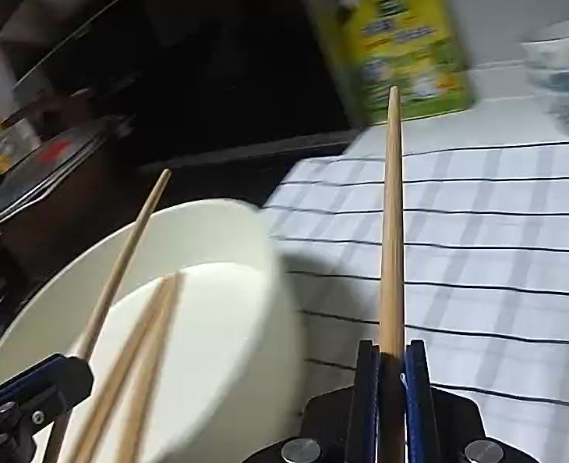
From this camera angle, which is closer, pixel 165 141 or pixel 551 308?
pixel 551 308

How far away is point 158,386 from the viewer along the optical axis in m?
0.32

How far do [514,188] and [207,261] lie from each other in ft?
0.87

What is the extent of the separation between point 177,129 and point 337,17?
33.5 centimetres

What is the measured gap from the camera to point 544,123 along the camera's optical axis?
1.372 ft

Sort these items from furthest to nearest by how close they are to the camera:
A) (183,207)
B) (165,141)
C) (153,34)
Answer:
(165,141) → (153,34) → (183,207)

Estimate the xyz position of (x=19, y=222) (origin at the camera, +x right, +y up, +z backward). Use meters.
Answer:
(-0.277, 0.011, -0.440)

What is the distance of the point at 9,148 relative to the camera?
1137mm

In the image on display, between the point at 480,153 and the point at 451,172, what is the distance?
0.03 metres

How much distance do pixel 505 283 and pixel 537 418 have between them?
104 millimetres

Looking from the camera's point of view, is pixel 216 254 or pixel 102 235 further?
pixel 102 235

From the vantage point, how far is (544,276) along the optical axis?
0.27 metres

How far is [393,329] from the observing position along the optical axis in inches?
4.97

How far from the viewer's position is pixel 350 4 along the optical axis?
0.53m

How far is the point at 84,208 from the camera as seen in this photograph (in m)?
0.46

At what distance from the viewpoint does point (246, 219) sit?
1.126 ft

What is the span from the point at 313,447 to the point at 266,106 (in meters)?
0.58

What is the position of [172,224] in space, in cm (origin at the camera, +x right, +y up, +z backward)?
(-9.9, 0.6, -41.5)

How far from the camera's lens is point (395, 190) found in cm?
16.8

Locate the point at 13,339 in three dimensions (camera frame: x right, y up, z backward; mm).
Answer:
(-252, -92, -379)

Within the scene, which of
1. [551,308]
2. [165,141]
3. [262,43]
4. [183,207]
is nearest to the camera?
[551,308]

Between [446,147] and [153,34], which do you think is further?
[153,34]

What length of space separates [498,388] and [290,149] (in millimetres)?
464
